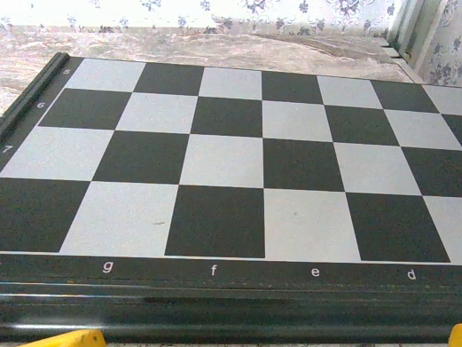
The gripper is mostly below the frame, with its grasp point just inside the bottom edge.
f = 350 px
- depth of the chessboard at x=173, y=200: 0.155 m
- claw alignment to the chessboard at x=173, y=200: 0.046 m left, 0.011 m up
